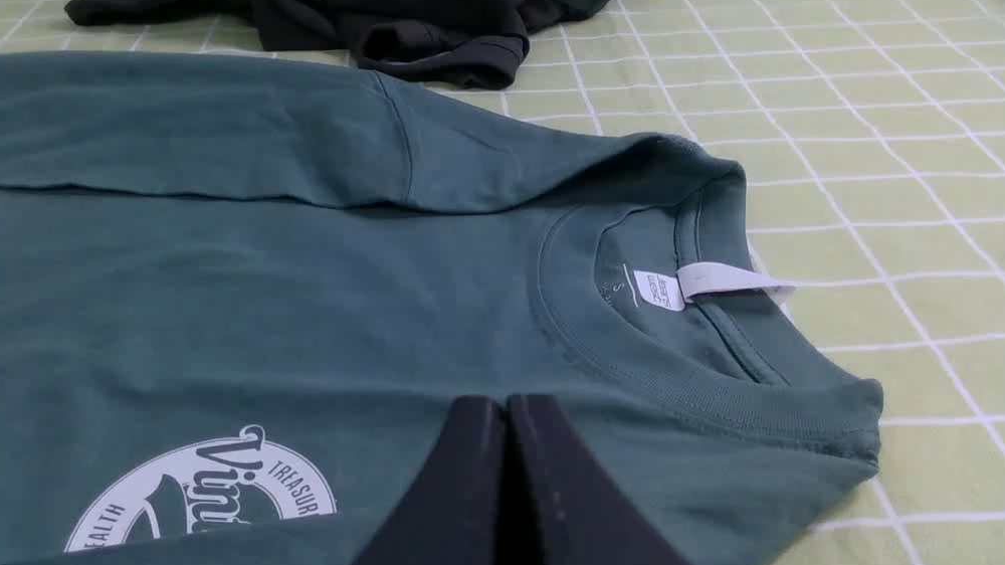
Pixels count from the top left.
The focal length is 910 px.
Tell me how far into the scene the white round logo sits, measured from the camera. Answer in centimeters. 30.3
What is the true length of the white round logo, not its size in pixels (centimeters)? 7.0
